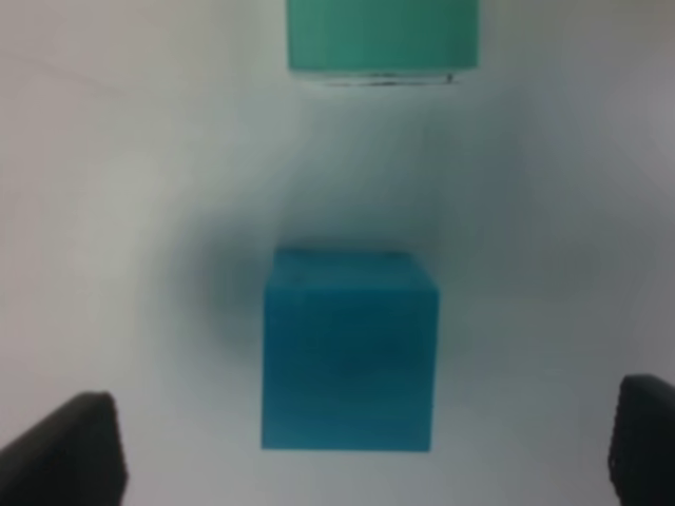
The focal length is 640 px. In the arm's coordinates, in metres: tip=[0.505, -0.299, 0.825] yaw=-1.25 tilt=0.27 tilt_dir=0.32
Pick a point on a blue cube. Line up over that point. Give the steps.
Blue cube: pixel (348, 349)
Where the gripper would land: (347, 376)
Gap right in the picture ≈ 0.000 m
Gap up in the picture ≈ 0.006 m
Picture right, in the arm's axes = (cos(yaw), sin(yaw)) = (cos(-1.25), sin(-1.25)) = (0.315, -0.949)
Picture up, in the arm's axes = (-sin(yaw), cos(yaw)) = (0.949, 0.315)
Move = gap right × picture right + gap up × picture up = 0.000 × (0.315, -0.949) + 0.006 × (0.949, 0.315) = (0.006, 0.002) m
Target = tip + move = (0.505, -0.299) + (0.006, 0.002) = (0.511, -0.297) m
Length of the move = √(0.006² + 0.002²) = 0.006 m
Already lined up (within 0.02 m)? 0.006 < 0.02, so yes
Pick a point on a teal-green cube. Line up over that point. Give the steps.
Teal-green cube: pixel (382, 35)
Where the gripper would land: (347, 376)
Gap right in the picture ≈ 0.006 m
Gap up in the picture ≈ 0.073 m
Picture right, in the arm's axes = (cos(yaw), sin(yaw)) = (cos(-1.25), sin(-1.25)) = (0.315, -0.949)
Picture up, in the arm's axes = (-sin(yaw), cos(yaw)) = (0.949, 0.315)
Move = gap right × picture right + gap up × picture up = 0.006 × (0.315, -0.949) + 0.073 × (0.949, 0.315) = (0.071, 0.017) m
Target = tip + move = (0.505, -0.299) + (0.071, 0.017) = (0.576, -0.282) m
Length of the move = √(0.071² + 0.017²) = 0.073 m
Already lined up (within 0.02 m)? 0.073 ≥ 0.02, so no
